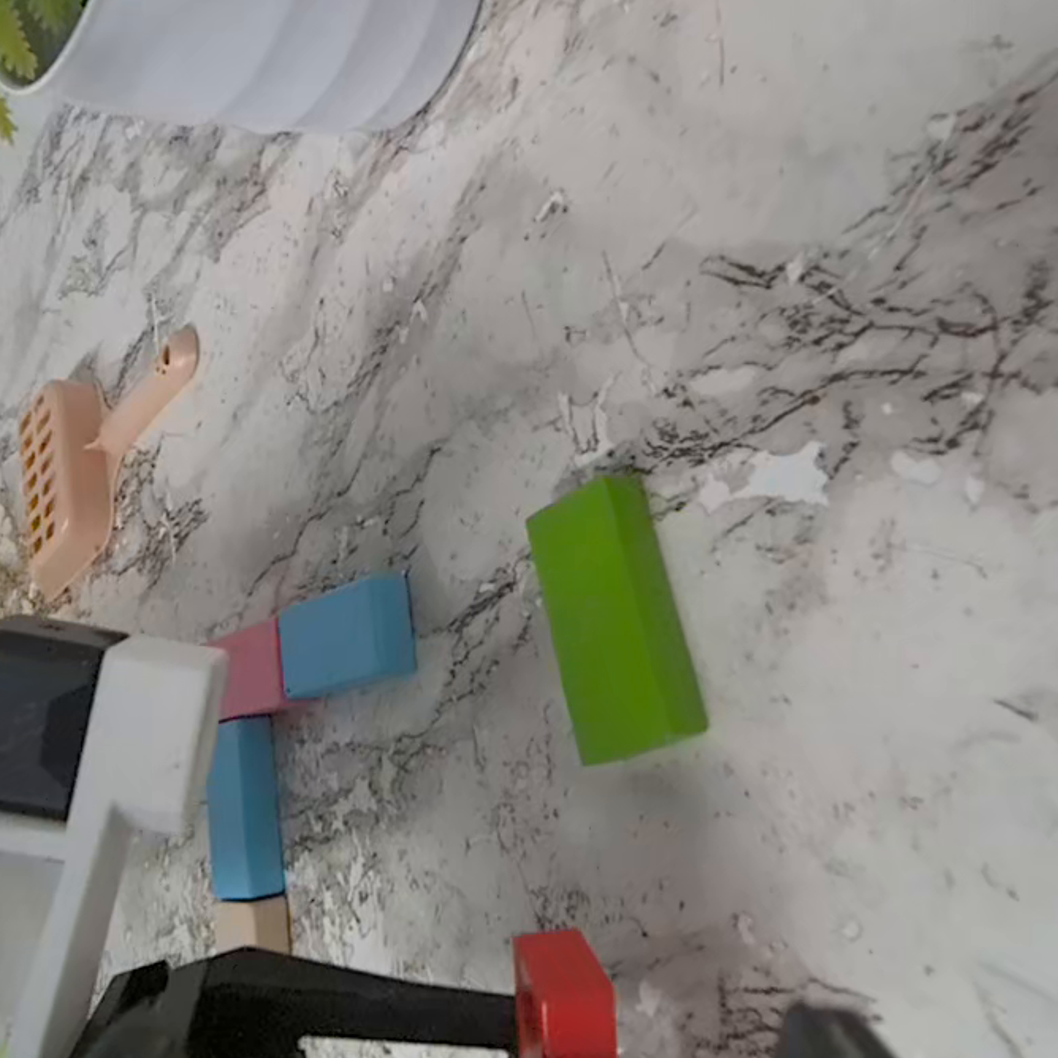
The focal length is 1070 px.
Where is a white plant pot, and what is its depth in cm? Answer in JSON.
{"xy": [282, 2], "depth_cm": 27.5}
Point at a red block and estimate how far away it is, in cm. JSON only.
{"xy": [567, 992], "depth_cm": 19.4}
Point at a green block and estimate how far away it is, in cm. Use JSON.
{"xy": [621, 650], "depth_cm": 25.0}
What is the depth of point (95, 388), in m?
0.531
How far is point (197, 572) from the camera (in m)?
0.445
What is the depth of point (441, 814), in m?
0.318
